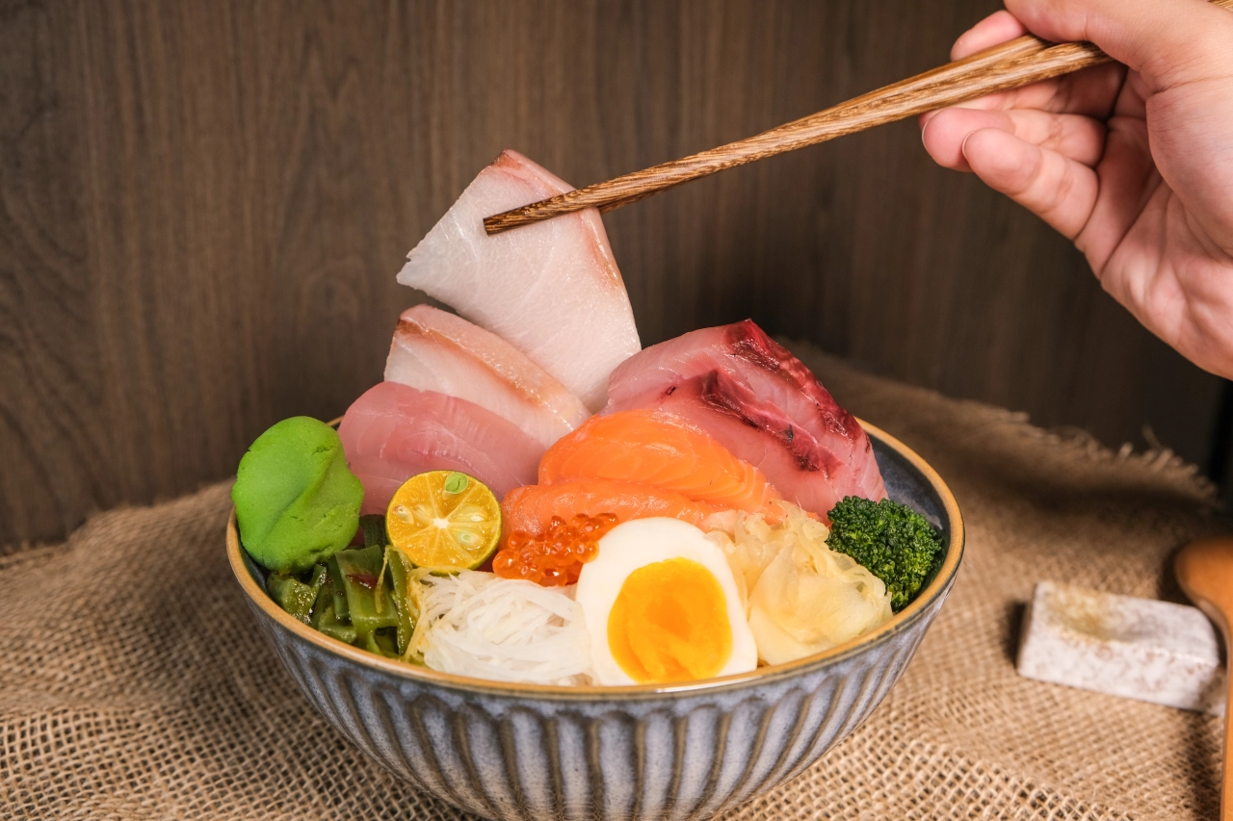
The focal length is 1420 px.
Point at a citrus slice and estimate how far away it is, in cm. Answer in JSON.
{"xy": [444, 521], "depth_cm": 38.6}
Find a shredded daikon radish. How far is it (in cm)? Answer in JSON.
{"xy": [501, 628], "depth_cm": 34.9}
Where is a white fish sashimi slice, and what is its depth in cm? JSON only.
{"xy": [532, 279], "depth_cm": 44.4}
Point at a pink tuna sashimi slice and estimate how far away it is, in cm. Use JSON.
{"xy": [757, 403], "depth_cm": 40.8}
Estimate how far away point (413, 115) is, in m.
0.571
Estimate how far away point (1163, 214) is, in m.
0.516
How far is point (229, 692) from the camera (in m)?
0.458
